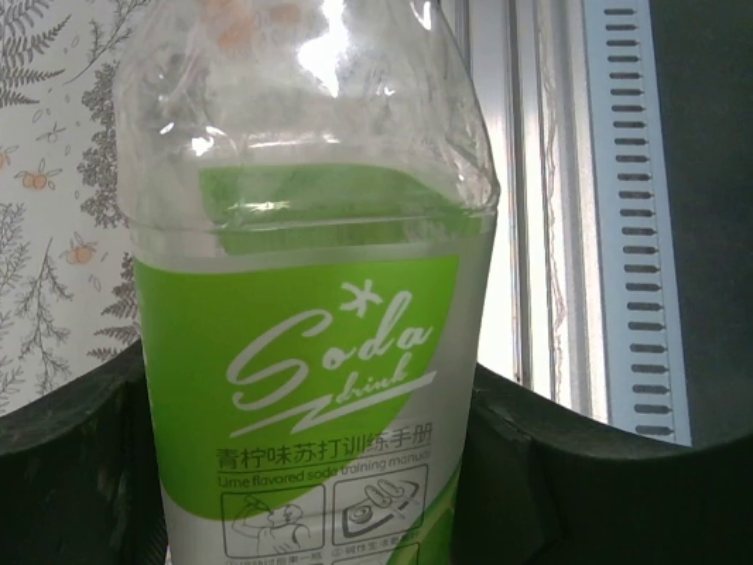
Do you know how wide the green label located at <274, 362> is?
It's about 3.9 centimetres across.
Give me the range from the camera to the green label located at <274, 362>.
The green label located at <274, 362> sits about 7.0 centimetres away.
